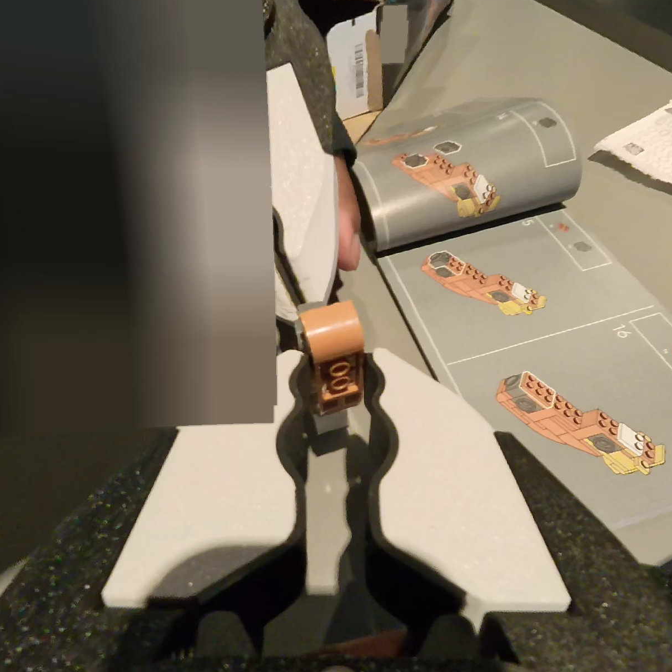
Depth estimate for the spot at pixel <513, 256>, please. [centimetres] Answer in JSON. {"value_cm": 26.8}
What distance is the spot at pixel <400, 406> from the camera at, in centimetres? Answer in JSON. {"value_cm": 10.1}
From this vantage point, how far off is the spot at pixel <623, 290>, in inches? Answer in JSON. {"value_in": 9.6}
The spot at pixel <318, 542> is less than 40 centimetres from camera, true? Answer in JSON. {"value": true}
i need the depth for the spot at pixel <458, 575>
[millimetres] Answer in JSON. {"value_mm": 63}
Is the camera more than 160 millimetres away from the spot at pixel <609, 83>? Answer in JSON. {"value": true}
